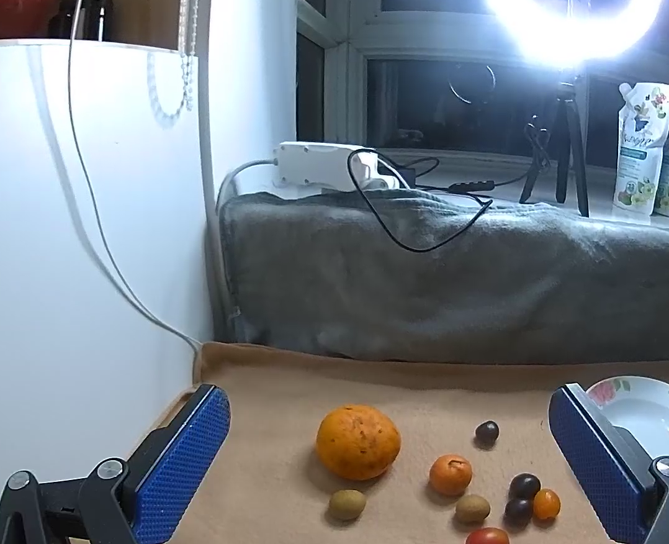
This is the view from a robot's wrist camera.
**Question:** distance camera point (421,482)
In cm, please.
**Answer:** 29.5cm.

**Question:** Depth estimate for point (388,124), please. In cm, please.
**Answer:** 112.5cm.

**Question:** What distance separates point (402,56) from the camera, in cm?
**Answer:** 100.3cm.

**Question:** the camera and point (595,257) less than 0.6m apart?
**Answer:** Yep.

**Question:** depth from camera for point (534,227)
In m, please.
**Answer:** 0.364m.

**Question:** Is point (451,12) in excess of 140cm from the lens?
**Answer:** Nope.

